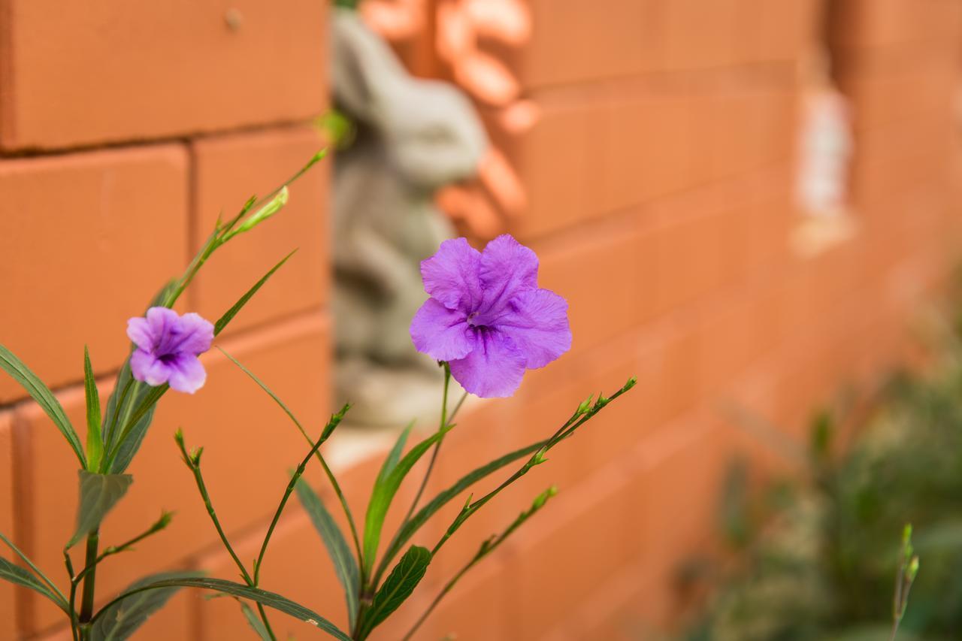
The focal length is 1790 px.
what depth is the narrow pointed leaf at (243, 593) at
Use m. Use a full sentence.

Along the camera's viewing axis, the narrow pointed leaf at (243, 593) is 0.488 m out.

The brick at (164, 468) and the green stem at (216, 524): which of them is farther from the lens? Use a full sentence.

Comparing the green stem at (216, 524) and the brick at (164, 468), the more distant object is the brick.

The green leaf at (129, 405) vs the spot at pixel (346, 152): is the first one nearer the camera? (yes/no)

Yes

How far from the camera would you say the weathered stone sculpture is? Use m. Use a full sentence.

From where the picture was taken, the weathered stone sculpture is about 0.984 m away.

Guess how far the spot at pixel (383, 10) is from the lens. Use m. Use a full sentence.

Measured from the camera, the spot at pixel (383, 10) is 1.085 m away.

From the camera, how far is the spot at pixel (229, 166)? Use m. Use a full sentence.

Looking through the camera, the spot at pixel (229, 166) is about 0.771 m away.

